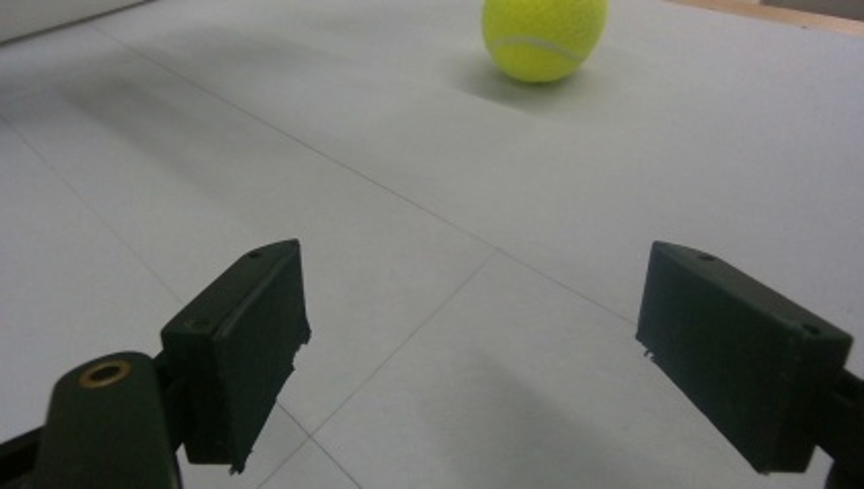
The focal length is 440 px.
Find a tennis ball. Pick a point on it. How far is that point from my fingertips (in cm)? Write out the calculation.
Where the fingertips would meet: pixel (465, 278), depth ≈ 11.2 cm
Tennis ball: pixel (541, 33), depth ≈ 21.8 cm
Forward = object depth − fingertip depth = 21.8 − 11.2 = 10.6 cm
Right of the fingertips ≈ 4.6 cm
Down from the fingertips ≈ -11.4 cm
Distance = √(forward² + right² + down²) = √(10.6² + 4.6² + (-11.4)²) = 16.2 cm
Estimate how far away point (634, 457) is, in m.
0.12
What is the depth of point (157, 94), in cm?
26.7
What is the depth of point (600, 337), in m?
0.14
